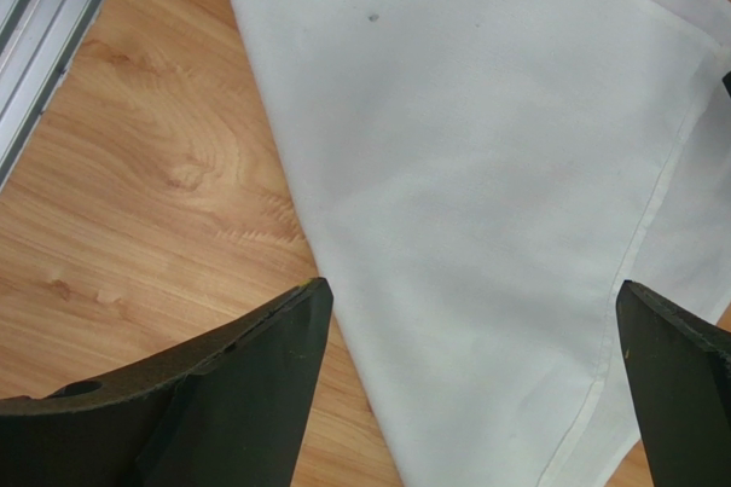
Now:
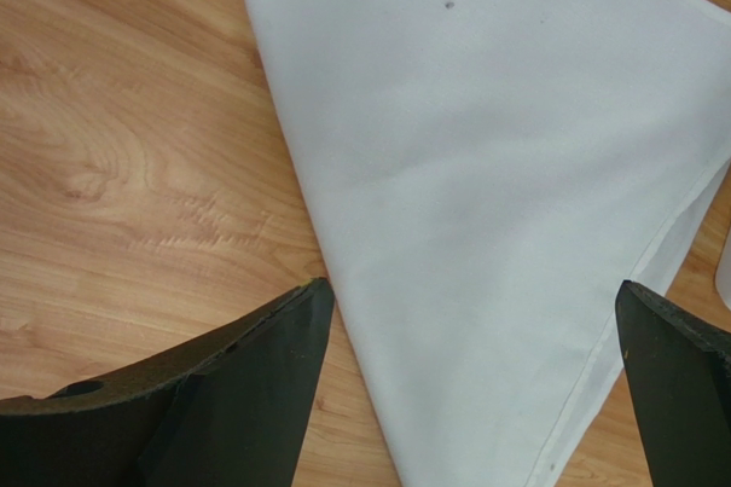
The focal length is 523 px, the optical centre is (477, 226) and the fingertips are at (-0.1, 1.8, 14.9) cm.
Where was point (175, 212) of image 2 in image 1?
[260, 207]
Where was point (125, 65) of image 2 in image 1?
[232, 69]
